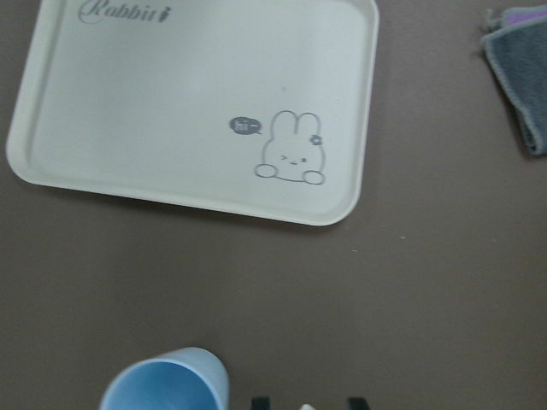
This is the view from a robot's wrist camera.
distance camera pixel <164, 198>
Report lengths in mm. Roughly 336 mm from the viewpoint.
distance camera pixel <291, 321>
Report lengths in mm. Roughly 324 mm from the viewpoint.
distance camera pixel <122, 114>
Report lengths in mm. Roughly 356 mm from the viewpoint.
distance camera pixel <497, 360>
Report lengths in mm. Roughly 313 mm from the viewpoint.
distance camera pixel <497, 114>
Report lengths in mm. Roughly 342 mm from the viewpoint.
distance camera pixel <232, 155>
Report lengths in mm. Roughly 346 mm from the viewpoint.
